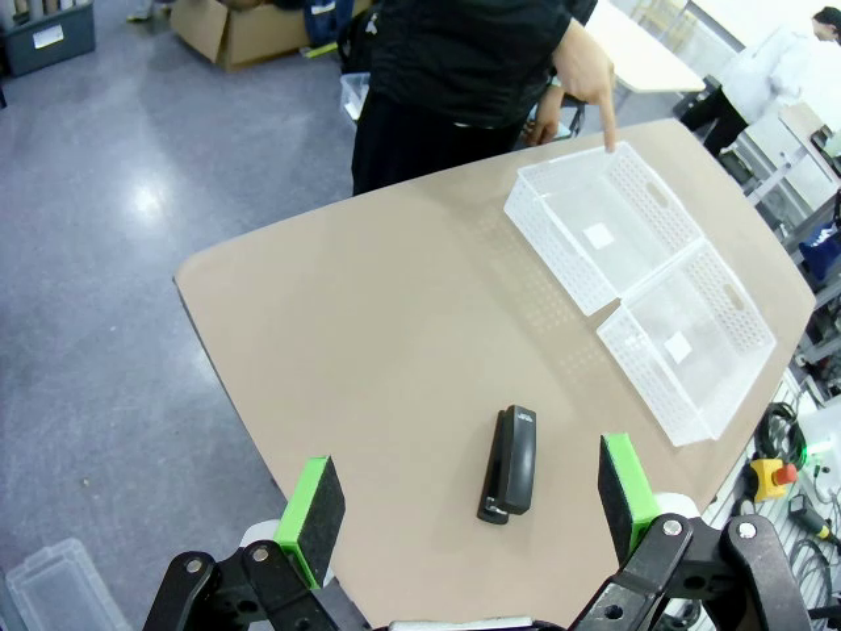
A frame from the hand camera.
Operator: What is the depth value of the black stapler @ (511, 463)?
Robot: Maybe 0.434 meters.
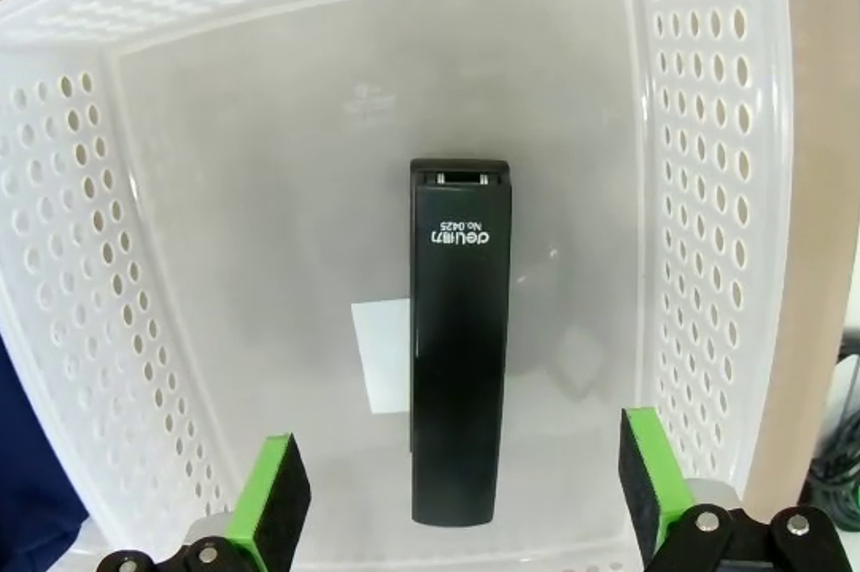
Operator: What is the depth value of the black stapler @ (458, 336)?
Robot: Maybe 0.167 meters.
